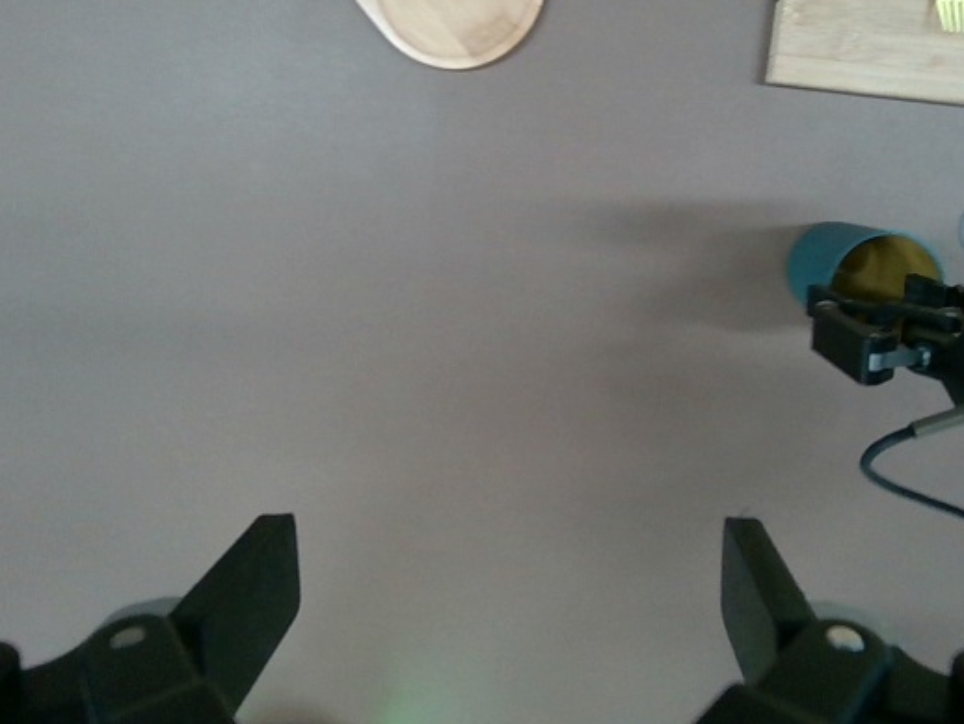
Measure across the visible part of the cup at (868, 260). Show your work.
Physical span ≈ 10.6 cm
Endpoints: (787, 263), (936, 259)
Span in pixels = √((936 − 787)² + (263 − 259)²) = 149 px
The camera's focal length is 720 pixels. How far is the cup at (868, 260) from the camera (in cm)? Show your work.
Depth = focal length × physical span ÷ span in pixels = 720 × 10.6 ÷ 149 = 51.2 cm
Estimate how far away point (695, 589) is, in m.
0.636
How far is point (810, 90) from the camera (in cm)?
55.8
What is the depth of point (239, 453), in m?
0.620
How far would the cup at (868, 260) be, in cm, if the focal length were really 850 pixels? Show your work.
Depth = focal length × physical span ÷ span in pixels = 850 × 10.6 ÷ 149 = 60.5 cm
